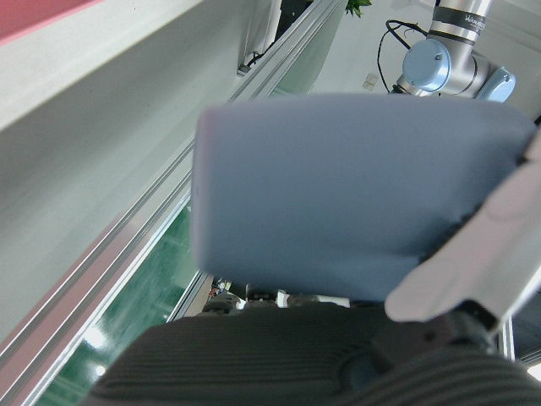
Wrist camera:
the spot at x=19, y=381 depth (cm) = 27.6
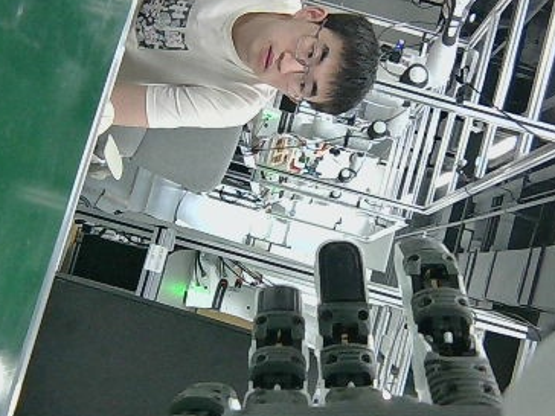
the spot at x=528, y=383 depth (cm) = 8.7
